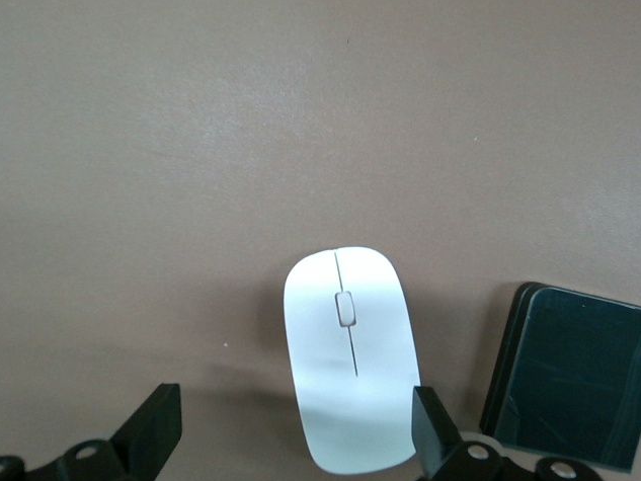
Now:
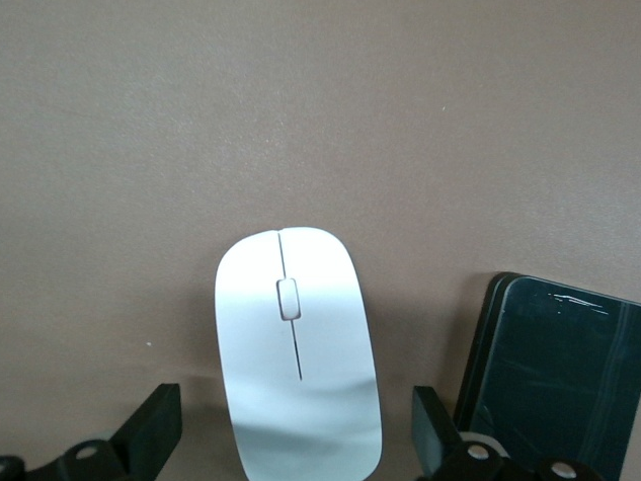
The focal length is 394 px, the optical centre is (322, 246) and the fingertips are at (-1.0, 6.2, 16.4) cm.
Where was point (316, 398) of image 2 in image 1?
[369, 390]
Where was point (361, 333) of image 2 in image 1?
[406, 337]
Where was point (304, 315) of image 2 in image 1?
[358, 322]
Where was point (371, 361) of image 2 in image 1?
[414, 360]
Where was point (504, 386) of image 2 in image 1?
[530, 381]
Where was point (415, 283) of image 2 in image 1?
[451, 291]
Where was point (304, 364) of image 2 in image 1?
[359, 363]
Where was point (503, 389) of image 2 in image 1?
[529, 384]
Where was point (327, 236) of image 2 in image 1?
[375, 254]
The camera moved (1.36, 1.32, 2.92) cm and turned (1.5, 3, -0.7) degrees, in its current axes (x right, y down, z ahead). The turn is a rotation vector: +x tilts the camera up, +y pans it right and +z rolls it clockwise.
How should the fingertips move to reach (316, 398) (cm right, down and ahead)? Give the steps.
Match in image 1: (369, 390)
Lens distortion: small
Corrected for the turn = (369, 390) rotated by (-1.5, -3, 0.7) degrees = (347, 402)
Disparity in x = 347 - 316 = 31 px
Pixels from centre = 347 - 322 = 25 px
Depth = (focal length * move right - pixels from centre * move ahead) / disparity = (394 * 1.36 - 25 * 2.92) / 31 = (535.84 - 73) / 31 = 462.84 / 31 = 14.9 cm
Right of the camera = (x - centre x) * depth / focal length = (316 - 322) * 14.9 / 394 = -0.2 cm
Down from the camera = (y - centre y) * depth / focal length = (398 - 246) * 14.9 / 394 = 5.7 cm
From the fingertips = (right, down, depth) - fingertips = (-0.2, 5.7, 14.9) - (-1.0, 6.2, 16.4) = (0.8, -0.5, -1.5) cm
Is that point where the fingertips would close? yes
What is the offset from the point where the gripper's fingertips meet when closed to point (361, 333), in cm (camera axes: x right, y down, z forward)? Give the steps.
Match in image 1: (406, 337)
Lens distortion: small
Corrected for the turn = (406, 337) rotated by (-1.5, -3, 0.7) degrees = (384, 348)
Disparity in x = 384 - 361 = 23 px
Pixels from centre = 384 - 322 = 62 px
Depth = (focal length * move right - pixels from centre * move ahead) / disparity = (394 * 1.36 - 62 * 2.92) / 23 = (535.84 - 181.04) / 23 = 354.8 / 23 = 15.4 cm
Right of the camera = (x - centre x) * depth / focal length = (361 - 322) * 15.4 / 394 = 1.5 cm
Down from the camera = (y - centre y) * depth / focal length = (333 - 246) * 15.4 / 394 = 3.4 cm
From the fingertips = (right, down, depth) - fingertips = (1.5, 3.4, 15.4) - (-1.0, 6.2, 16.4) = (2.5, -2.8, -1.0) cm
Is that point where the fingertips would close? no
